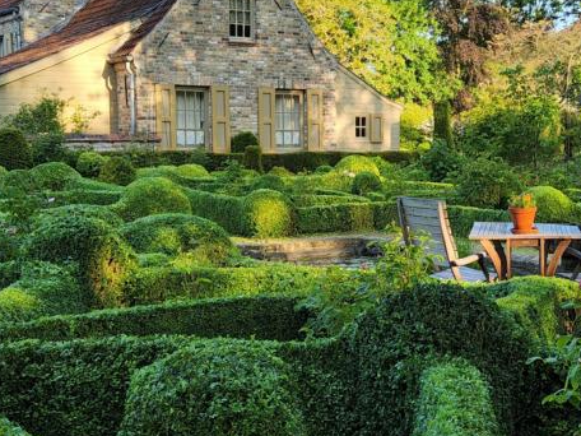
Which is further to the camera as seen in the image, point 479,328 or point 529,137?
point 529,137

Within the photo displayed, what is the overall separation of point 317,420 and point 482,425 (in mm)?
1157

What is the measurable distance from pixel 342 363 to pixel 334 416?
282mm

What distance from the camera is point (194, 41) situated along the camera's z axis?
85.4 ft

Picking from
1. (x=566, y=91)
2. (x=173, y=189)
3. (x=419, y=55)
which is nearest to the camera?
(x=173, y=189)

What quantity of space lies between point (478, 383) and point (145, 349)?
5.58 ft

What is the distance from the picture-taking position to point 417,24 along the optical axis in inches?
1490

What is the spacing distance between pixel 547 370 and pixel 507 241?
5397mm

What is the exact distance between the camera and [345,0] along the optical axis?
34353mm

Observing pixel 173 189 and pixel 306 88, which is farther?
pixel 306 88

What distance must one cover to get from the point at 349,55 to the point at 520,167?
1635 cm

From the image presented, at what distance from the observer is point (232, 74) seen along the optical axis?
26.7m

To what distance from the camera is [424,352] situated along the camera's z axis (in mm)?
3713

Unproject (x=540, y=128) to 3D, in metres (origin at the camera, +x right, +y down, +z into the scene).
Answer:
(5.97, -2.14, 21.22)

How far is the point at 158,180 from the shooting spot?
12853 millimetres

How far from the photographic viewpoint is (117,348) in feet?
14.5

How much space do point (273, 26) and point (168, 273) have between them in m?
21.7

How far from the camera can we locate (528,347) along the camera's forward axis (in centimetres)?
386

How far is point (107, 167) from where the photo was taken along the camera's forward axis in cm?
1894

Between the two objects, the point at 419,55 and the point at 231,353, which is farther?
the point at 419,55

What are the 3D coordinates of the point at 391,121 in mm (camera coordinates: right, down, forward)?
(3286, -3105, 29132)

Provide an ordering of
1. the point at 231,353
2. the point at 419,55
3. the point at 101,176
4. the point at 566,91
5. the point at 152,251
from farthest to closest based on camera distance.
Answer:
the point at 419,55, the point at 566,91, the point at 101,176, the point at 152,251, the point at 231,353

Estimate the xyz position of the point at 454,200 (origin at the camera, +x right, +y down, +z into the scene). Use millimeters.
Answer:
(2669, -281, 14589)
